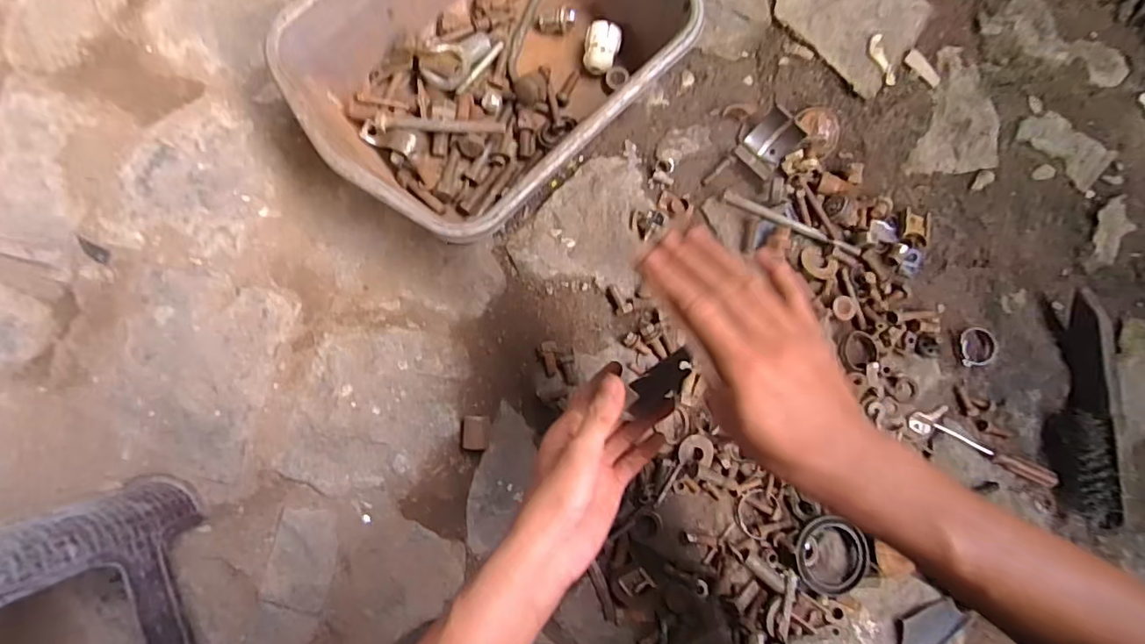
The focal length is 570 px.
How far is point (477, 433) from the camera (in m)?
0.538
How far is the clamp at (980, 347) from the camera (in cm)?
60.2
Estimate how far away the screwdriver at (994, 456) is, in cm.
57.6
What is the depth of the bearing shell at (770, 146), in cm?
60.8
